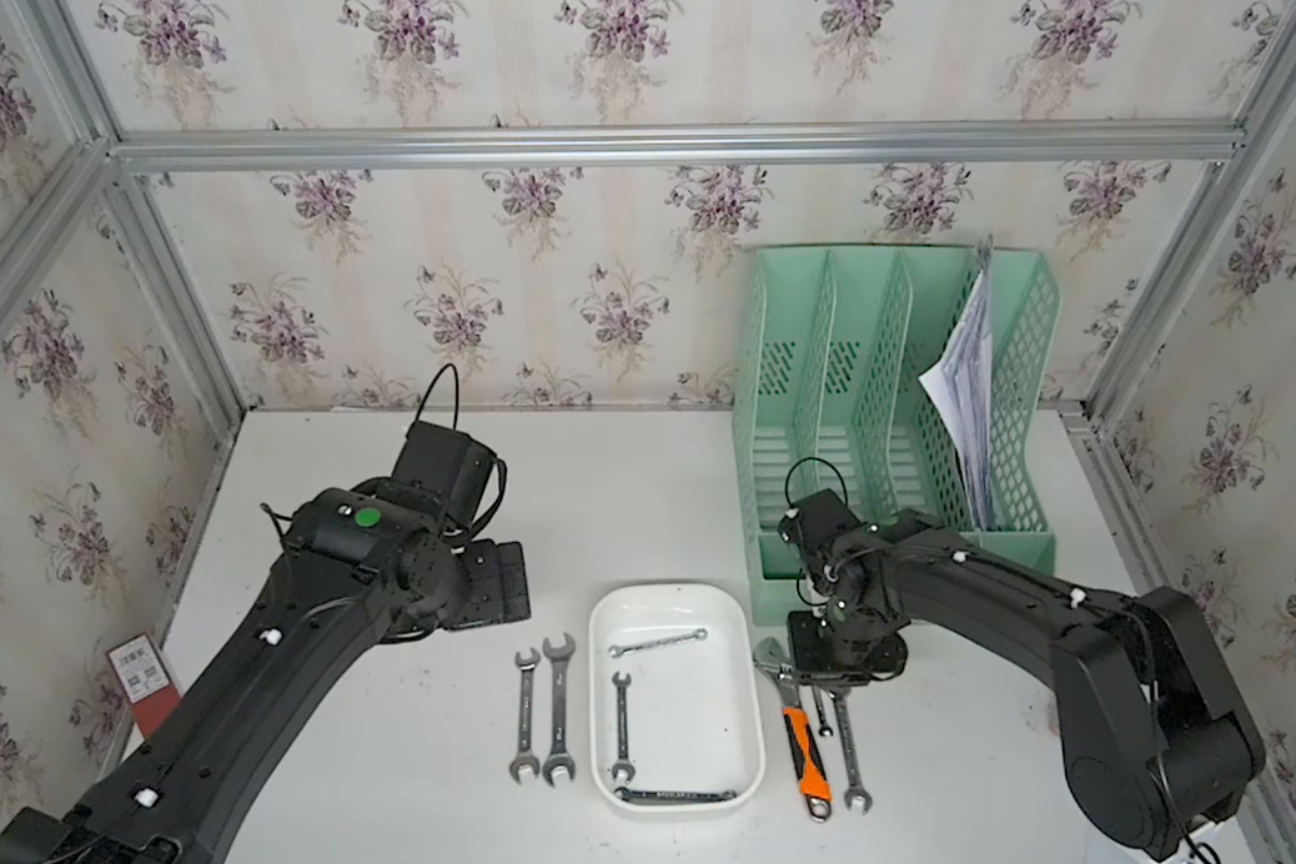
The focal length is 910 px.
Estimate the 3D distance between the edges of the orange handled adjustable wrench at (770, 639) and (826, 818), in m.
0.191
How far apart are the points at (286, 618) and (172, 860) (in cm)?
13.2
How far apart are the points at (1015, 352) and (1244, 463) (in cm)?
27.2
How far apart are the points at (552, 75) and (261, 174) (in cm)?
34.5
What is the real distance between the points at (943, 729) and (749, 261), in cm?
57.7
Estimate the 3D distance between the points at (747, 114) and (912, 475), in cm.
48.2
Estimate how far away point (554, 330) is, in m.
1.175
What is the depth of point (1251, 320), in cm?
100.4
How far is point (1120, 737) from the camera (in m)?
0.502
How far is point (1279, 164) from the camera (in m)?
0.953
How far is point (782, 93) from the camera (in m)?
0.964
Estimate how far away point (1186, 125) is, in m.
0.988
